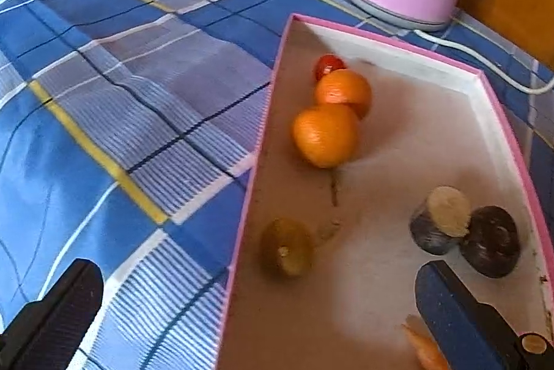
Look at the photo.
If the cut stub and the brownish fruit at pixel 287,248 swapped places, on which side of the brownish fruit at pixel 287,248 would the cut stub then be in the image, right or left?
Options: right | left
Answer:
left
Is the brownish fruit at pixel 287,248 the wrong answer to 'which is more to the right in this image, the brownish fruit at pixel 287,248 or the cut stub?'
Options: yes | no
Answer:
yes
